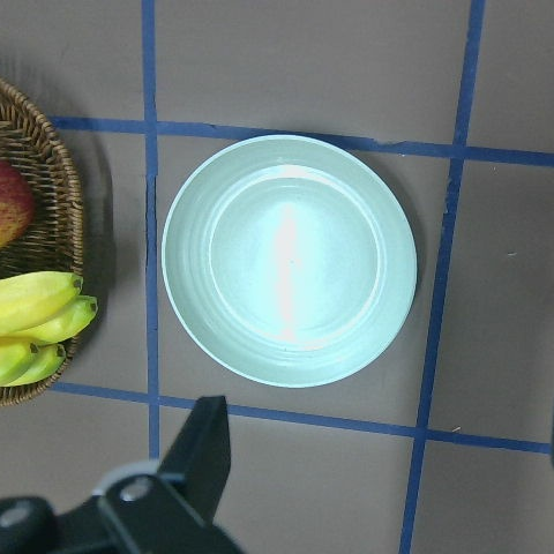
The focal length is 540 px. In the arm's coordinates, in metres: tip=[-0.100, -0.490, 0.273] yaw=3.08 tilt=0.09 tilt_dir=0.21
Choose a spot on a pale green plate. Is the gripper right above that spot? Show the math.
Pale green plate: pixel (289, 251)
Where the gripper would land: (401, 249)
Gap right in the picture ≈ -0.090 m
Gap up in the picture ≈ -0.004 m
Picture right, in the arm's axes = (cos(yaw), sin(yaw)) = (cos(3.08), sin(3.08)) = (-0.998, 0.062)
Picture up, in the arm's axes = (-sin(yaw), cos(yaw)) = (-0.062, -0.998)
Move = gap right × picture right + gap up × picture up = -0.090 × (-0.998, 0.062) + (-0.004) × (-0.062, -0.998) = (0.090, -0.002) m
Target = tip + move = (-0.100, -0.490) + (0.090, -0.002) = (-0.010, -0.492) m
Length of the move = √(0.090² + (-0.002)²) = 0.090 m
Lined up (within 0.02 m)? 0.090 ≥ 0.02, so no
